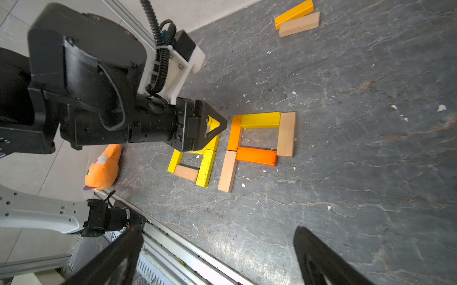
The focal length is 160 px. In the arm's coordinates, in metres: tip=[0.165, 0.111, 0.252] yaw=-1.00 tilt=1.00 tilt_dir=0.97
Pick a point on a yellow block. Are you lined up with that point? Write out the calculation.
Yellow block: pixel (265, 120)
Going straight down, the gripper lands at: (291, 225)
Gap right in the image ≈ -0.019 m
Gap up in the image ≈ 0.201 m
Image right, in the arm's axes = (cos(yaw), sin(yaw)) = (cos(-1.00), sin(-1.00)) = (0.540, -0.841)
Image up, in the arm's axes = (-sin(yaw), cos(yaw)) = (0.841, 0.540)
Move = gap right · image right + gap up · image up = -0.019 · (0.540, -0.841) + 0.201 · (0.841, 0.540) = (0.159, 0.125) m
Target = tip + move = (0.165, 0.111) + (0.159, 0.125) = (0.324, 0.236) m
Distance to move = √(0.159² + 0.125²) = 0.202 m
Lined up (within 0.02 m)? 0.202 ≥ 0.02, so no
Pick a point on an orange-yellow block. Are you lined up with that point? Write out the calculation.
Orange-yellow block: pixel (260, 156)
Going straight down, the gripper lands at: (291, 225)
Gap right in the image ≈ -0.038 m
Gap up in the image ≈ 0.123 m
Image right, in the arm's axes = (cos(yaw), sin(yaw)) = (cos(-1.00), sin(-1.00)) = (0.540, -0.841)
Image up, in the arm's axes = (-sin(yaw), cos(yaw)) = (0.841, 0.540)
Move = gap right · image right + gap up · image up = -0.038 · (0.540, -0.841) + 0.123 · (0.841, 0.540) = (0.083, 0.098) m
Target = tip + move = (0.165, 0.111) + (0.083, 0.098) = (0.248, 0.209) m
Distance to move = √(0.083² + 0.098²) = 0.128 m
Lined up (within 0.02 m)? 0.128 ≥ 0.02, so no
